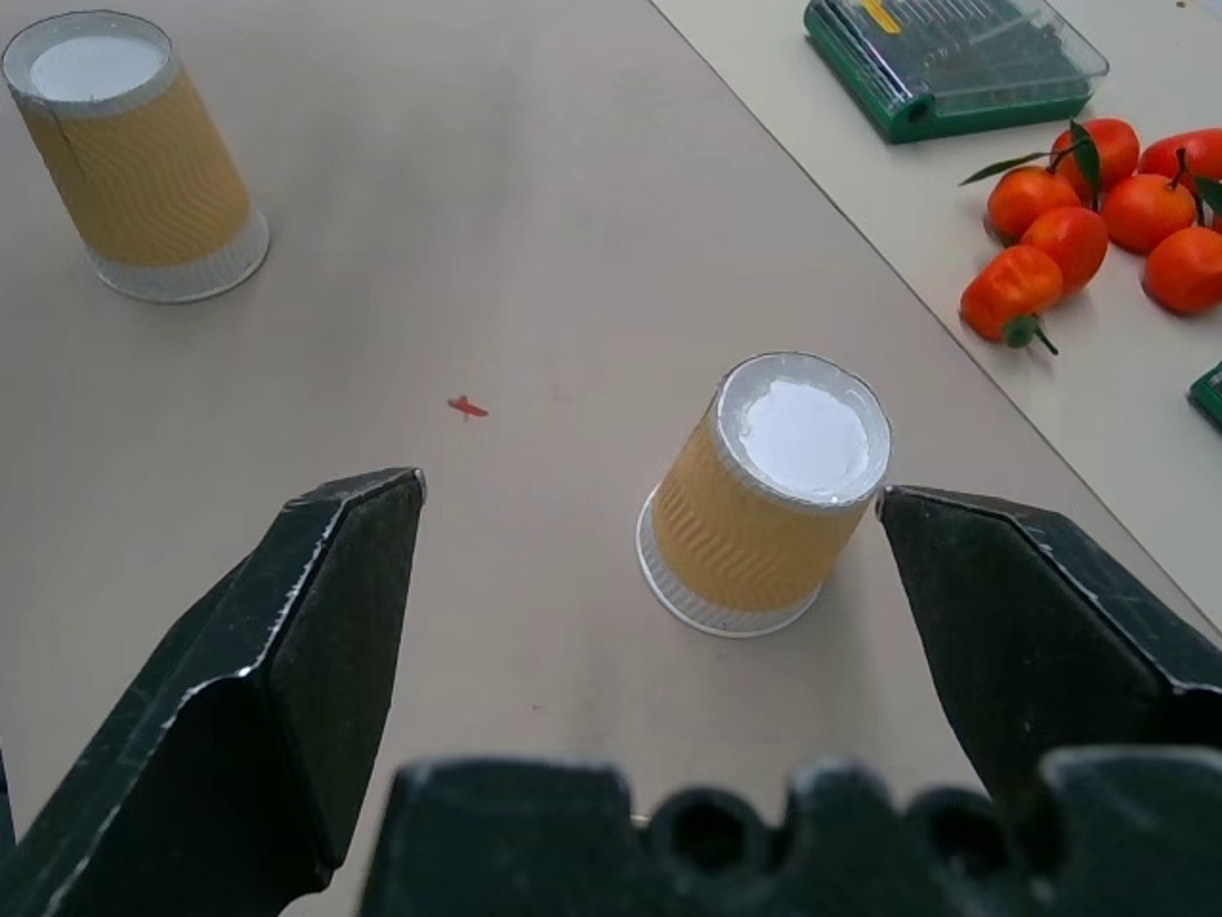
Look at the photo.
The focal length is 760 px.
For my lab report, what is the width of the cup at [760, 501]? roughly 5.6 cm
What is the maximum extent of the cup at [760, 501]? roughly 10.0 cm
